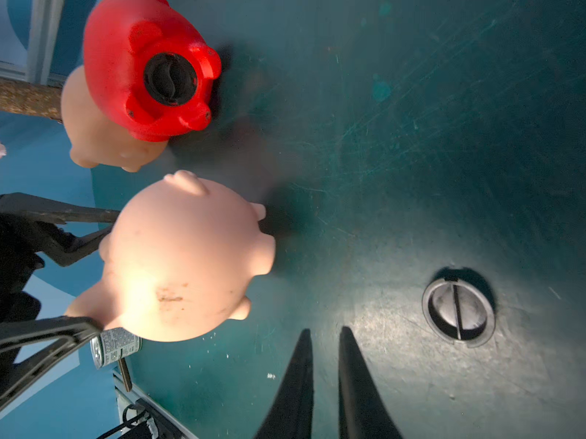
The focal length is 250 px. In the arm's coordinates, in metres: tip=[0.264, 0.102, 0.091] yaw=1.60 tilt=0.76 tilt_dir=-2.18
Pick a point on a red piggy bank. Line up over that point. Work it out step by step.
Red piggy bank: at (152, 64)
Where the gripper would land: (398, 288)
Error right in the picture ≈ -0.190 m
Error up in the picture ≈ 0.163 m
Picture right, in the arm's axes = (cos(yaw), sin(yaw)) = (cos(1.60), sin(1.60)) = (-0.029, 1.000)
Picture up, in the arm's axes = (-sin(yaw), cos(yaw)) = (-1.000, -0.029)
Move = error right × picture right + error up × picture up = -0.190 × (-0.029, 1.000) + 0.163 × (-1.000, -0.029) = (-0.157, -0.195) m
Goal = tip + move = (0.264, 0.102) + (-0.157, -0.195) = (0.107, -0.093) m
Length of the move = √((-0.157)² + (-0.195)²) = 0.250 m
Lined up already (within 0.02 m)? 0.250 ≥ 0.02, so no
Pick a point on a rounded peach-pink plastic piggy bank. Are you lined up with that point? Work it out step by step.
Rounded peach-pink plastic piggy bank: at (186, 249)
Where the gripper would land: (398, 288)
Error right in the picture ≈ -0.101 m
Error up in the picture ≈ 0.025 m
Picture right, in the arm's axes = (cos(yaw), sin(yaw)) = (cos(1.60), sin(1.60)) = (-0.029, 1.000)
Picture up, in the arm's axes = (-sin(yaw), cos(yaw)) = (-1.000, -0.029)
Move = error right × picture right + error up × picture up = -0.101 × (-0.029, 1.000) + 0.025 × (-1.000, -0.029) = (-0.022, -0.102) m
Goal = tip + move = (0.264, 0.102) + (-0.022, -0.102) = (0.242, 0.000) m
Length of the move = √((-0.022)² + (-0.102)²) = 0.104 m
Lined up (within 0.02 m)? 0.104 ≥ 0.02, so no
